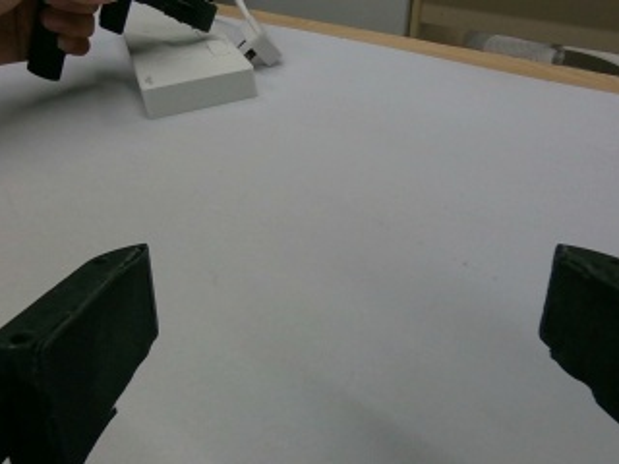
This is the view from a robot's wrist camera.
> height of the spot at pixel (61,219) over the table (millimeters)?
0 mm
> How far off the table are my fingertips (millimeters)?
68 mm
